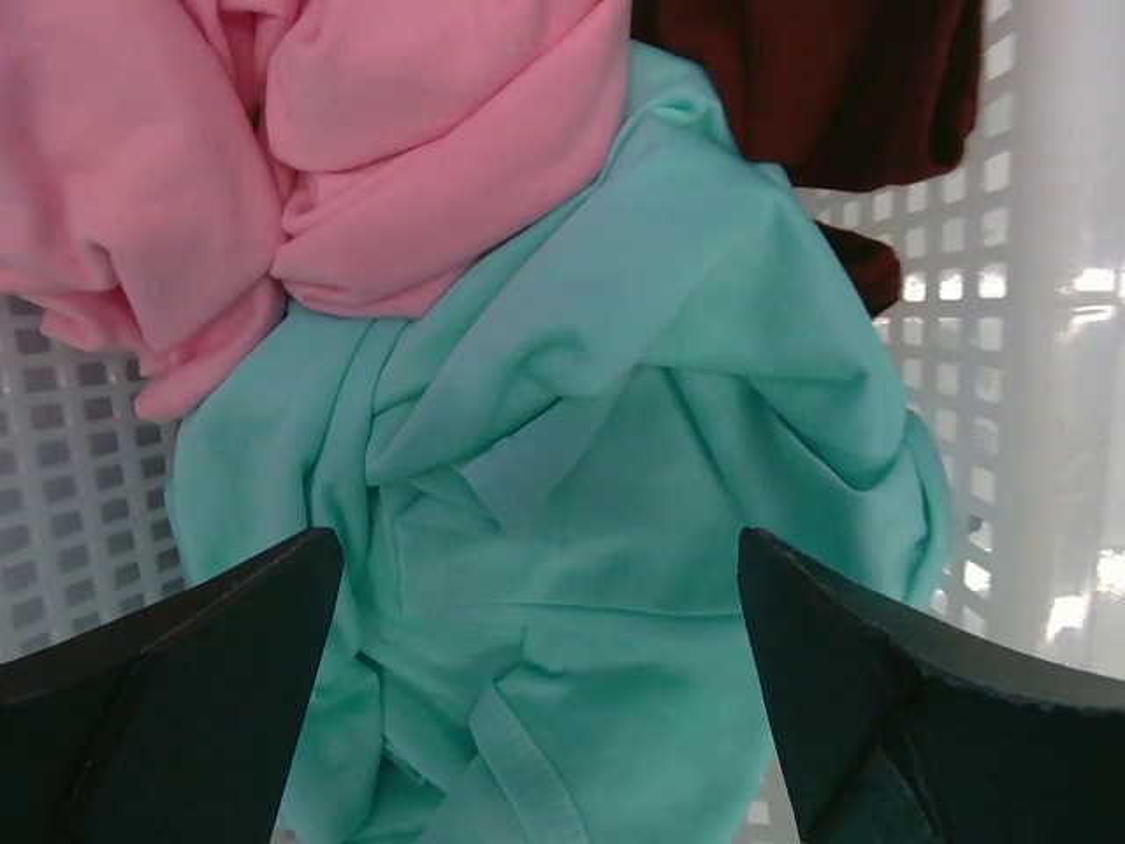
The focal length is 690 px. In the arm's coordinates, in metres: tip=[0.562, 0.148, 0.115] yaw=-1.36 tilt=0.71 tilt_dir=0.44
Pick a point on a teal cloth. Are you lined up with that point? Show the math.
Teal cloth: at (537, 461)
Spot straight below the gripper: (563, 504)
Offset right in the image ≈ -0.005 m
Offset up in the image ≈ 0.013 m
Image right, in the arm's axes = (cos(yaw), sin(yaw)) = (cos(-1.36), sin(-1.36)) = (0.209, -0.978)
Image up, in the arm's axes = (-sin(yaw), cos(yaw)) = (0.978, 0.209)
Move = offset right * image right + offset up * image up = -0.005 * (0.209, -0.978) + 0.013 * (0.978, 0.209) = (0.012, 0.008) m
Goal = tip + move = (0.562, 0.148) + (0.012, 0.008) = (0.574, 0.156) m
Distance to move = sqrt(0.012^2 + 0.008^2) = 0.014 m
Lined up (within 0.02 m)? 0.014 < 0.02, so yes
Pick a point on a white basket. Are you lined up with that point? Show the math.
White basket: at (1002, 338)
Spot straight below the gripper: (563, 504)
Offset right in the image ≈ 0.090 m
Offset up in the image ≈ 0.045 m
Image right, in the arm's axes = (cos(yaw), sin(yaw)) = (cos(-1.36), sin(-1.36)) = (0.209, -0.978)
Image up, in the arm's axes = (-sin(yaw), cos(yaw)) = (0.978, 0.209)
Move = offset right * image right + offset up * image up = 0.090 * (0.209, -0.978) + 0.045 * (0.978, 0.209) = (0.063, -0.079) m
Goal = tip + move = (0.562, 0.148) + (0.063, -0.079) = (0.625, 0.069) m
Distance to move = sqrt(0.063^2 + (-0.079)^2) = 0.101 m
Lined up (within 0.02 m)? 0.101 >= 0.02, so no
